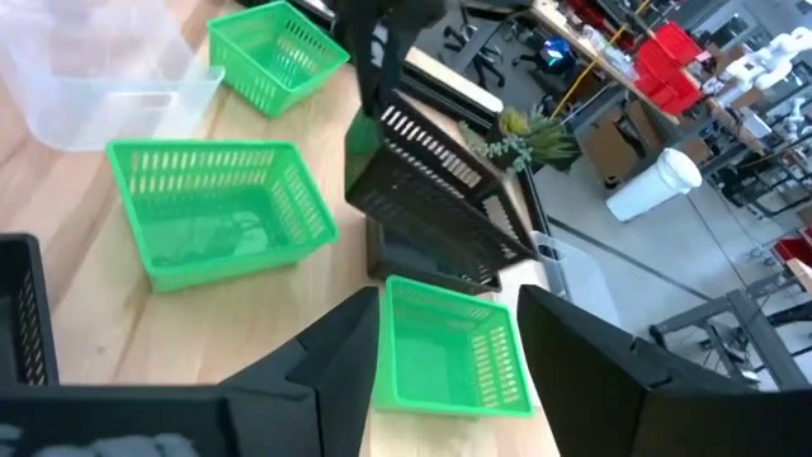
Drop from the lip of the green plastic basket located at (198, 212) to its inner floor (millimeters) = 56
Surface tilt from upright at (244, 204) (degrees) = 87
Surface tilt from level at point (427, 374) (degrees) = 1
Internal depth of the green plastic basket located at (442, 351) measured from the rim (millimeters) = 53
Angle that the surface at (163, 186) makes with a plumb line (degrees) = 13
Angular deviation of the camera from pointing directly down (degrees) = 51
